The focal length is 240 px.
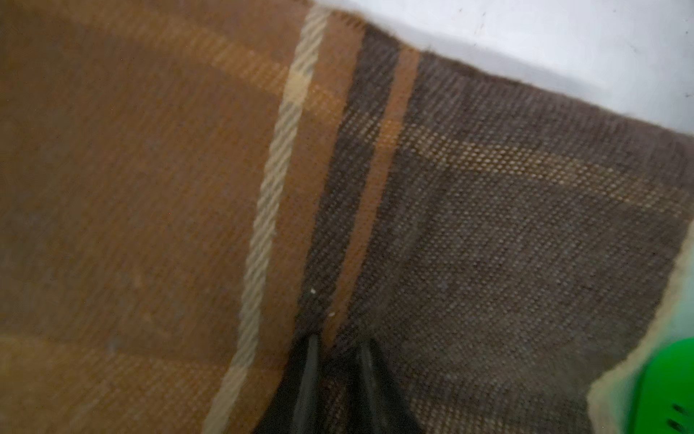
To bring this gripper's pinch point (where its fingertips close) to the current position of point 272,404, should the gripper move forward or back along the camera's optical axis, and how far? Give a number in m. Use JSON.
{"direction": "back", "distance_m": 0.032}

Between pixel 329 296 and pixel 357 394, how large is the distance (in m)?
0.031

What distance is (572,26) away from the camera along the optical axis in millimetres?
119

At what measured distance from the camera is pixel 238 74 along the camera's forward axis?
0.242 feet

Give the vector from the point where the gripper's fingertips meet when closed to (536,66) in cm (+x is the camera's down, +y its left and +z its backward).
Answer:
(-11.7, -9.2, -2.1)

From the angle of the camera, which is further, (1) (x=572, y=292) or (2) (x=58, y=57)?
(1) (x=572, y=292)

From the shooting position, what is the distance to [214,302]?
77mm

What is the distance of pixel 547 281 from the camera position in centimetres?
8.8

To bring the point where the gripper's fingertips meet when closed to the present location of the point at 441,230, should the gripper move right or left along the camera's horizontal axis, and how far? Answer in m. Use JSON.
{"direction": "right", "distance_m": 0.035}

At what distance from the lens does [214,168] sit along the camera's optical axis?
0.248 feet

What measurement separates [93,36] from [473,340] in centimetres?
14.9

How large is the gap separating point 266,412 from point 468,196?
0.285ft

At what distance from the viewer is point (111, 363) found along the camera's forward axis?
0.074 metres

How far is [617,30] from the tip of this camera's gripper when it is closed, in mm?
199

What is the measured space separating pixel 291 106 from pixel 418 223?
5.6 centimetres

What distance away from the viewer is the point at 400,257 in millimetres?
85

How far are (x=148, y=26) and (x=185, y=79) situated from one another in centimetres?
1.5

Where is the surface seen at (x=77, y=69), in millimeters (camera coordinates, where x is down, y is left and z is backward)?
(-38, 74, -68)

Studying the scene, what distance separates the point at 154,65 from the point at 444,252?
0.107 m

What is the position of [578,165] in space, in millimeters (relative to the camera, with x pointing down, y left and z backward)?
(-16, -84, -87)

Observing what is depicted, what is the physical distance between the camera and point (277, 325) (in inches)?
3.18

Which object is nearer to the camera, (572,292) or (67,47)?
(67,47)

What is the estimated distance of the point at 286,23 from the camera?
0.074m

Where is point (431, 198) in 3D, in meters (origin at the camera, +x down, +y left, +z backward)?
(-0.005, -0.031, -0.086)
